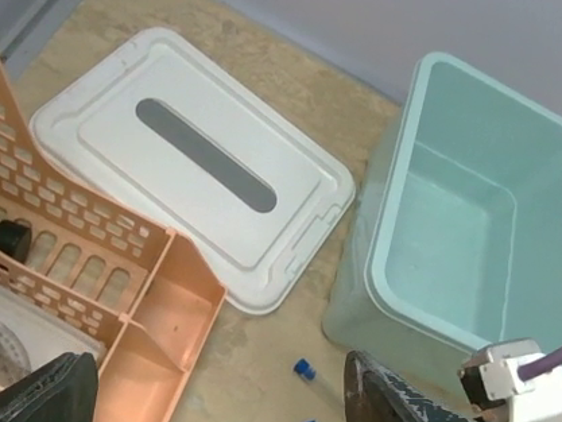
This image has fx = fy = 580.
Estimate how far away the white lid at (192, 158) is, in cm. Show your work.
Physical span: about 28.6 cm
Edge pixels: (85, 75), (313, 253)
Span in pixels = sqrt((313 - 85)^2 + (253 - 75)^2) = 289 px
Distance = focal length * physical span / span in pixels = 580 * 28.6 / 289 = 57.4 cm
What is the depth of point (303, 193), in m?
0.603
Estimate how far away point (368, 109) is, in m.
0.701
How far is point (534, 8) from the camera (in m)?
0.583
